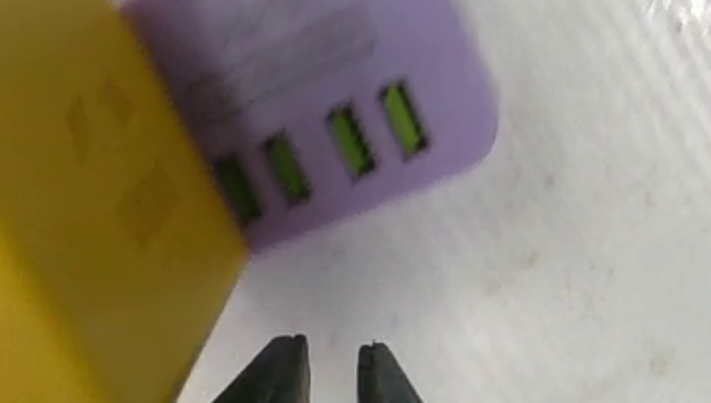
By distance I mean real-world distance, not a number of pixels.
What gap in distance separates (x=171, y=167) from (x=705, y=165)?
10.2cm

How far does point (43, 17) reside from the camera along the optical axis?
12.9 centimetres

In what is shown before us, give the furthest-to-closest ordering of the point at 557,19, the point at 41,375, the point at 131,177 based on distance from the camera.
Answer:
the point at 557,19
the point at 131,177
the point at 41,375

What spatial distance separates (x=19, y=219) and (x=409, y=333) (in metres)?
0.10

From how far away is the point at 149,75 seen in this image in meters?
0.16

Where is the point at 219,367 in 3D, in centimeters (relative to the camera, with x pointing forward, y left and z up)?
(19.3, 3.0, -3.7)

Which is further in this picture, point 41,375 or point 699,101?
point 699,101

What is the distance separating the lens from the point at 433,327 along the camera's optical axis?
0.606 feet

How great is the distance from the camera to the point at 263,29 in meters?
0.17

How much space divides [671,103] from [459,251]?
0.165 feet

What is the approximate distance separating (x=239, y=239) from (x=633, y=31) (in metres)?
0.09

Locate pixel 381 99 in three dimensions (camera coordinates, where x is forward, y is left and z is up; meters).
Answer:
(0.170, -0.005, 0.020)

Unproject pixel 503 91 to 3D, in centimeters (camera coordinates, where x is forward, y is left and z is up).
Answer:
(16.9, -2.9, 2.1)

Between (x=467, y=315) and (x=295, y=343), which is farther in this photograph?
(x=467, y=315)

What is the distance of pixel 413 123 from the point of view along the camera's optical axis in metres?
0.17

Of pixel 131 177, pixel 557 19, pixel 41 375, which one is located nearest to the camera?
pixel 41 375

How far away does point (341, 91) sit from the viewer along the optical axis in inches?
6.74

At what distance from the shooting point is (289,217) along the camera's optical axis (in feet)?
0.58

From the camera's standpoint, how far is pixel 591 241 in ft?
0.58

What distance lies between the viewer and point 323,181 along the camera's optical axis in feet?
0.58

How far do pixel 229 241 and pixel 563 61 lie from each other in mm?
72

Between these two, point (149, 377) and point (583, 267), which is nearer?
point (149, 377)
